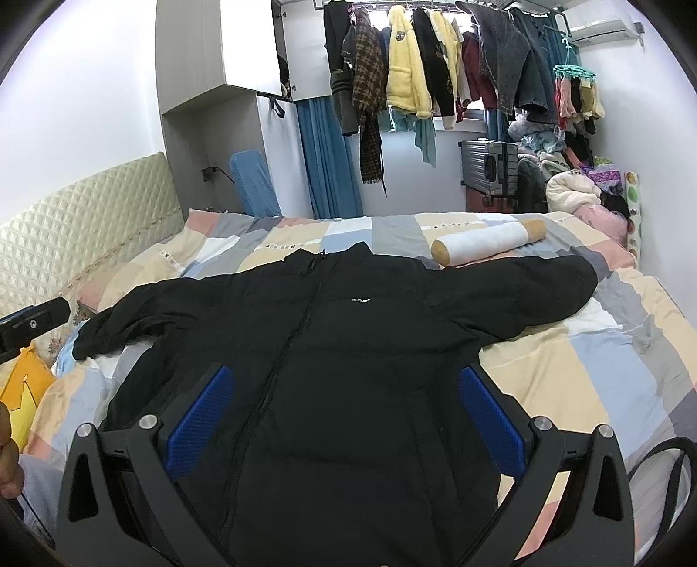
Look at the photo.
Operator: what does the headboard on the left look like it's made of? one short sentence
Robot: it looks like padded, quilted leather or faux leather.
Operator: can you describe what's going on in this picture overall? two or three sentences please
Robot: a black jacket is spread out flat on a bed with a patchwork-style cover in pastel colours, with gripper fingers with blue pads in front of it. behind the bed, clothes hang from an overhead rack near a window, and there's a suitcase and a pile of soft things in the corner. part of a person's hand shows at the left edge.
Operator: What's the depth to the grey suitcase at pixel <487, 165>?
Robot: 155 cm
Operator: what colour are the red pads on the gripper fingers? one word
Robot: blue
